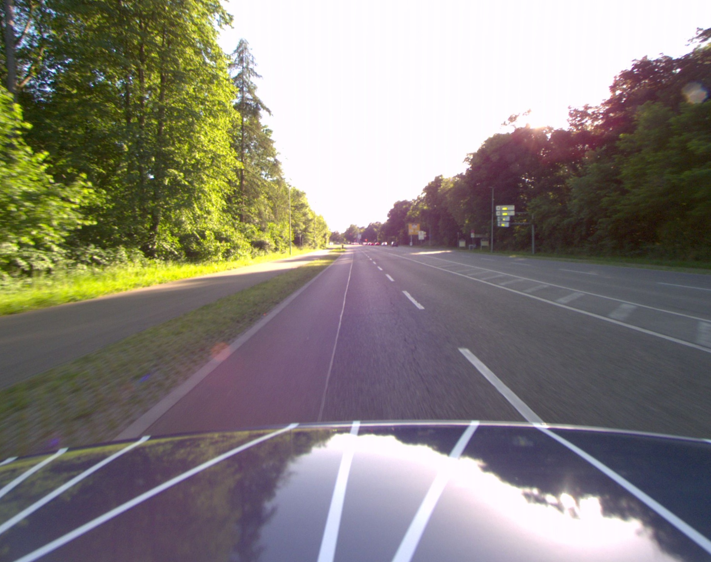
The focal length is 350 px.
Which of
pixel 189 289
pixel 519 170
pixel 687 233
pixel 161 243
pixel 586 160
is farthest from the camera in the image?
pixel 519 170

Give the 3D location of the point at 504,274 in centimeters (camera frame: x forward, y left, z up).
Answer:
(1613, -683, 32)

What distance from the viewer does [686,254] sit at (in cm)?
1977

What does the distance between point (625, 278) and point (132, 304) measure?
1739 cm

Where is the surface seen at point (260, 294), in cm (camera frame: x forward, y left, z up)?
(1166, 311, -41)

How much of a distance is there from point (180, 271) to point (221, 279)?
8.93ft

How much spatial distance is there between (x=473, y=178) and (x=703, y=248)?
30.7 metres

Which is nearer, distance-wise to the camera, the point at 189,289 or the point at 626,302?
the point at 626,302

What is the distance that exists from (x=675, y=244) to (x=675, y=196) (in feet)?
9.90

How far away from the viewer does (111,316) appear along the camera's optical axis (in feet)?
28.1

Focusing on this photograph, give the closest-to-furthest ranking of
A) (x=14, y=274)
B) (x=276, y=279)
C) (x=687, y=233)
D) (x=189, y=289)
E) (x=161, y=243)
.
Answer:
(x=14, y=274)
(x=189, y=289)
(x=276, y=279)
(x=161, y=243)
(x=687, y=233)

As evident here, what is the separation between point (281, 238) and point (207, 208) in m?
24.7

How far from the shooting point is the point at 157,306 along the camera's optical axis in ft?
32.3

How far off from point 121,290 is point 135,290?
24.6 inches

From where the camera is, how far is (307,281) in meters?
15.6

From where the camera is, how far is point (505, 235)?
2007 inches

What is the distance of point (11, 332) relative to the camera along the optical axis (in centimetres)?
703

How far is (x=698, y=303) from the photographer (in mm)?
8563

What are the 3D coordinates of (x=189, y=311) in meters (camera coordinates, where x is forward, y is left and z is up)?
(8.97, 4.17, -0.72)

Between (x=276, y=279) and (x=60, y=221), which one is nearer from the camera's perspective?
(x=60, y=221)

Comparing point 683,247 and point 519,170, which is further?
point 519,170

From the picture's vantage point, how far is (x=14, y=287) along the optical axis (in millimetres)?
10205

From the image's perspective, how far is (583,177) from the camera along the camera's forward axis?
3002cm
